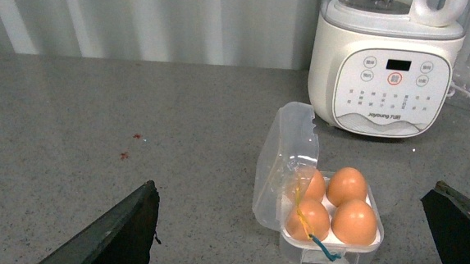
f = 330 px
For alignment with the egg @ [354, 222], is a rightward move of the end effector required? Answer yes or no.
yes
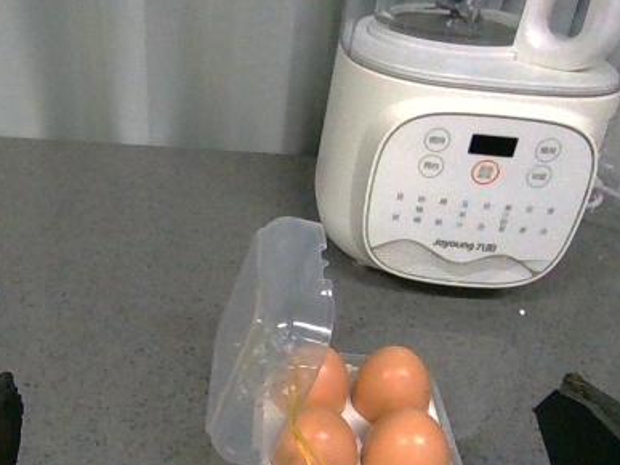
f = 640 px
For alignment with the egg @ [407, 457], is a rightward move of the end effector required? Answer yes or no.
yes
